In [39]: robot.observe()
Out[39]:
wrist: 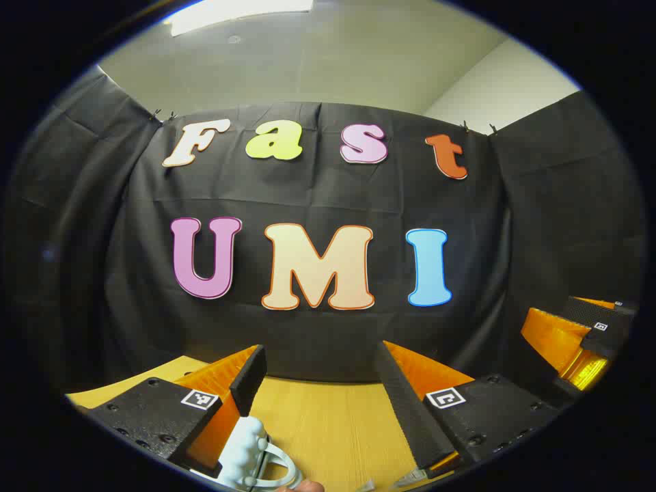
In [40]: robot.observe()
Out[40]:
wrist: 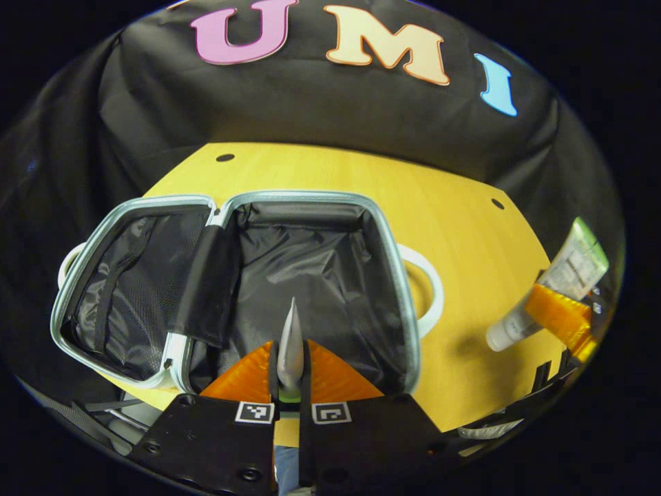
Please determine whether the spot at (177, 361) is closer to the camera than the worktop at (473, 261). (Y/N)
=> Y
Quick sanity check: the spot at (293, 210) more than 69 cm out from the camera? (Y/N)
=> N
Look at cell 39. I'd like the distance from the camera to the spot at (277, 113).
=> Roughly 69.8 cm
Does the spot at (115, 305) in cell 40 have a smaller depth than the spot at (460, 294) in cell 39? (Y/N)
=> Y
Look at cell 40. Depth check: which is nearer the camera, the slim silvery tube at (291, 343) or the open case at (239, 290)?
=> The slim silvery tube
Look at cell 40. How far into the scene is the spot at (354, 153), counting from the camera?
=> Roughly 61.9 cm
